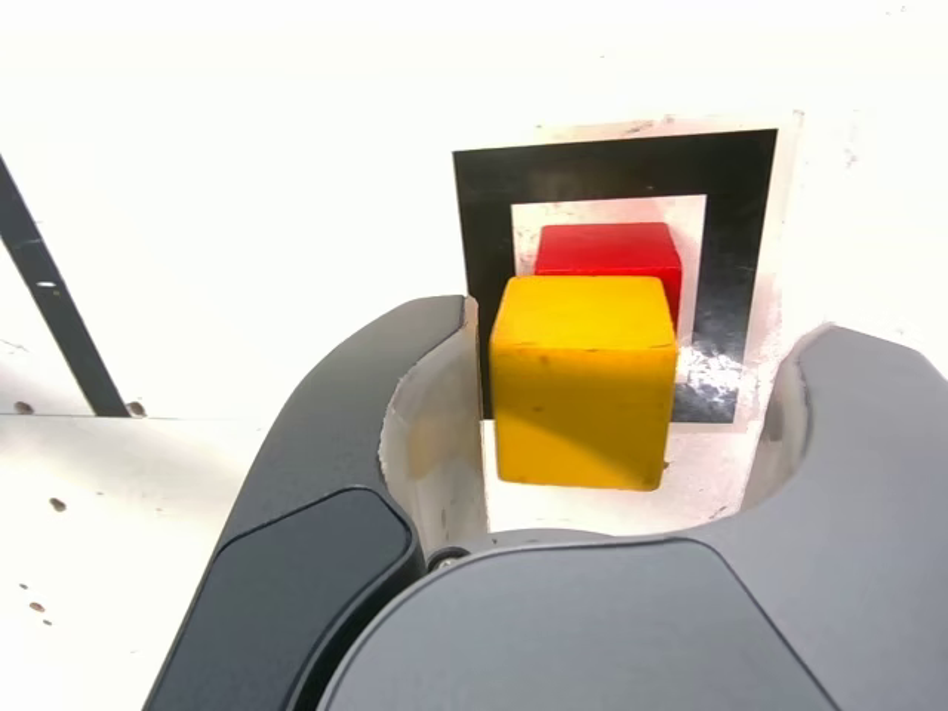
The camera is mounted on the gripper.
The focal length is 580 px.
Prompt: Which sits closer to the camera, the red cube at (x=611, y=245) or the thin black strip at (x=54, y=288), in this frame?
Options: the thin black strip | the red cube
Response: the red cube

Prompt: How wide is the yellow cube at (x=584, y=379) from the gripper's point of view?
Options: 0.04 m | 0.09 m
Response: 0.04 m

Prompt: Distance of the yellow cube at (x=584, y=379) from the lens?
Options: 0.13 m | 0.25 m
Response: 0.13 m

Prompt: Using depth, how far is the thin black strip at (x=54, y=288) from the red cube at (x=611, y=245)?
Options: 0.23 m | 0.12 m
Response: 0.23 m

